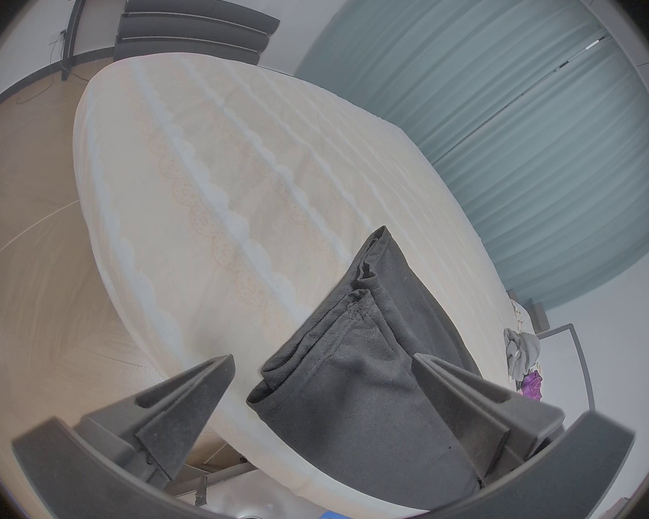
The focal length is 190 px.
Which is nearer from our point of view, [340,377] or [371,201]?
[340,377]

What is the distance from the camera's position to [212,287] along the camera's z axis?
109 mm

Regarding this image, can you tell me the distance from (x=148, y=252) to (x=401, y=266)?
0.23 meters

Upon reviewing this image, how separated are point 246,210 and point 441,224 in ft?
1.67

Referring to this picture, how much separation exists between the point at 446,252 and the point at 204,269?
17.66 inches

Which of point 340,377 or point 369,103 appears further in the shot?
point 369,103

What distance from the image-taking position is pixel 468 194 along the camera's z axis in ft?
4.10

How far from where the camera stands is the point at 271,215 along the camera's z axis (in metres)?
0.16

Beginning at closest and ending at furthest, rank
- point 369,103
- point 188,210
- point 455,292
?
point 188,210 → point 455,292 → point 369,103

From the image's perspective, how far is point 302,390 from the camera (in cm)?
10.6

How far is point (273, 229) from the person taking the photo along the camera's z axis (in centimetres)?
15.3

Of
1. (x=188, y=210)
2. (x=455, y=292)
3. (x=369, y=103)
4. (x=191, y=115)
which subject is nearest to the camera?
(x=188, y=210)

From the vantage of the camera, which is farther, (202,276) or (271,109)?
(271,109)

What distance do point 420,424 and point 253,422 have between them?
6.28 inches

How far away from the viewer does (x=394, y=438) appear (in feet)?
0.40

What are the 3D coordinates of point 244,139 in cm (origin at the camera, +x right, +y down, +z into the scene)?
(-8.3, -12.6, 17.6)

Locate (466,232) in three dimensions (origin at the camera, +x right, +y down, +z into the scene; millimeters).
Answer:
(617, -122, 729)

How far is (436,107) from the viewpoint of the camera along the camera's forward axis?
1098mm

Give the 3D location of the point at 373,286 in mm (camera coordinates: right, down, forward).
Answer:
(43, 24, 169)

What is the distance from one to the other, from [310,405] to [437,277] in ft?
0.96

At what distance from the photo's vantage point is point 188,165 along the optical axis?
12.7 cm

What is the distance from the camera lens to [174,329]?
87 millimetres

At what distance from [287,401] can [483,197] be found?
1733mm
